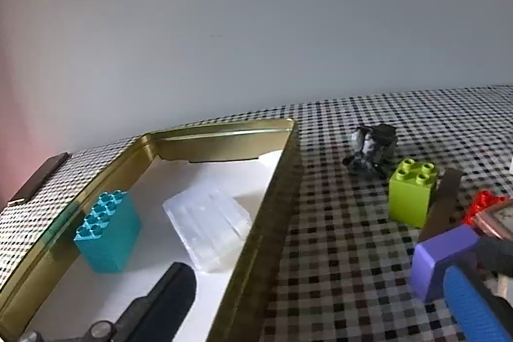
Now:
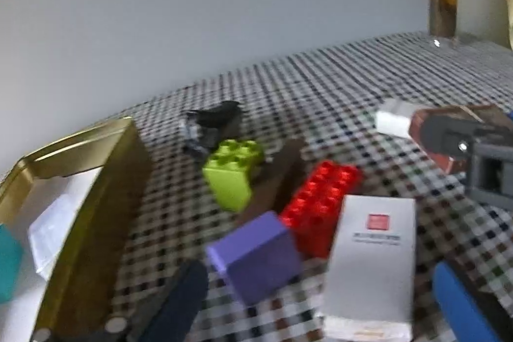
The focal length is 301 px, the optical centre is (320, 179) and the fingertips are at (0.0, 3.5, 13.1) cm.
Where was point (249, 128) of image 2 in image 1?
[397, 152]
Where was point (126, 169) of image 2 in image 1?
[292, 167]
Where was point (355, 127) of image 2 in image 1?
[490, 166]
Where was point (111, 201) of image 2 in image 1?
[284, 194]
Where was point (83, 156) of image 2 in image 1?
[222, 146]
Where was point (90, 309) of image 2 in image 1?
[257, 295]
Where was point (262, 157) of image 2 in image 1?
[436, 179]
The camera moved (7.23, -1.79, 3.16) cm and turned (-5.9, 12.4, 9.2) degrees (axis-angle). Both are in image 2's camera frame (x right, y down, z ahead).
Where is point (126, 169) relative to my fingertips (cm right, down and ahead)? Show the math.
Same point in image 1: (292, 167)
Lens distortion: too large to triangulate
Depth by eye ≈ 19.6 cm
Right of the camera ≈ -14.8 cm
Down from the camera ≈ -0.7 cm
Offset = (right, down, depth) - fingertips = (-14.8, -0.7, 19.6) - (0.0, 3.5, 13.1) = (-14.8, -4.2, 6.5) cm
Would the fingertips close on that exact spot? no
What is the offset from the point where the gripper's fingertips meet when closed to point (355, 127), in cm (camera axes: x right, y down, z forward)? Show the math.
Same point in image 1: (490, 166)
Lens distortion: too large to triangulate
Depth by eye ≈ 26.0 cm
Right of the camera = (x - centre x) * depth / focal length = (355 - 320) * 26.0 / 301 = 3.0 cm
Down from the camera = (y - centre y) * depth / focal length = (127 - 179) * 26.0 / 301 = -4.5 cm
Offset = (right, down, depth) - fingertips = (3.0, -4.5, 26.0) - (0.0, 3.5, 13.1) = (3.0, -8.0, 12.9) cm
Would the fingertips close on that exact spot? no
